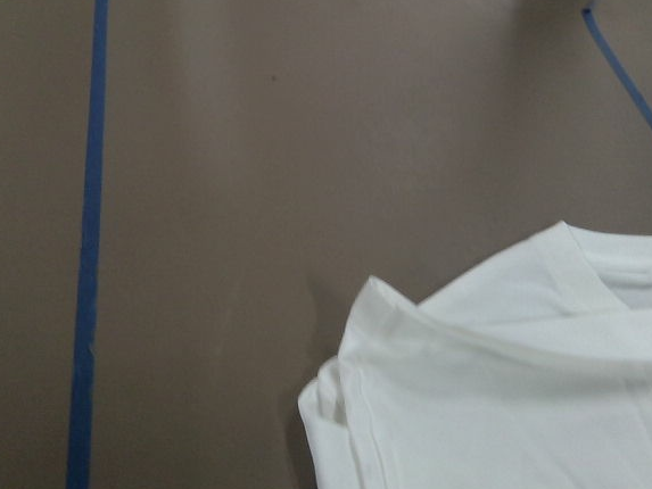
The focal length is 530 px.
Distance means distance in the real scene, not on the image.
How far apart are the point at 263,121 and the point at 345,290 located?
137 mm

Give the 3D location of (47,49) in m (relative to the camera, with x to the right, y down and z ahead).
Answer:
(-0.198, -0.139, 0.380)

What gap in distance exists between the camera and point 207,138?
1.146 feet

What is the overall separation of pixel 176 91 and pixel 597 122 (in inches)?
11.98

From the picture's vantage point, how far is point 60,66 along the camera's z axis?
372 millimetres

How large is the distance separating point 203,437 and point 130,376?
0.048m

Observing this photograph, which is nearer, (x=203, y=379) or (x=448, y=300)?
(x=203, y=379)

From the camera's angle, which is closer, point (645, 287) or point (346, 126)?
point (645, 287)

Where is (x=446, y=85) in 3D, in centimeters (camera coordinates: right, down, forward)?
(9.0, -11.8, 39.2)

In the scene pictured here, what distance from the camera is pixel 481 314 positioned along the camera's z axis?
297 millimetres

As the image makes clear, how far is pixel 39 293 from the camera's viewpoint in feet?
0.936

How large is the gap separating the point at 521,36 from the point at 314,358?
12.68 inches

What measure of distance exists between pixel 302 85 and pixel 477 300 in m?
0.196

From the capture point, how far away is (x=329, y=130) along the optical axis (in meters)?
0.361

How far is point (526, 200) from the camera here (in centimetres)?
34.3

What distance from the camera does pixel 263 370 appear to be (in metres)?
0.273

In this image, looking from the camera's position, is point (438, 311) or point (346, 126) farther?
point (346, 126)

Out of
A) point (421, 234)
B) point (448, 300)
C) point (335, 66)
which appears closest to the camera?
point (448, 300)

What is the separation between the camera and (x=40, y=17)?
39.6 centimetres

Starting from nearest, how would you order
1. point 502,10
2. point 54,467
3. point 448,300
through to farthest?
1. point 54,467
2. point 448,300
3. point 502,10

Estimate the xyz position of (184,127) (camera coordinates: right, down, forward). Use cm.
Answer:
(-9.3, -7.7, 35.2)

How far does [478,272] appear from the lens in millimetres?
311

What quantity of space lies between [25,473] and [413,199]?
0.825 ft
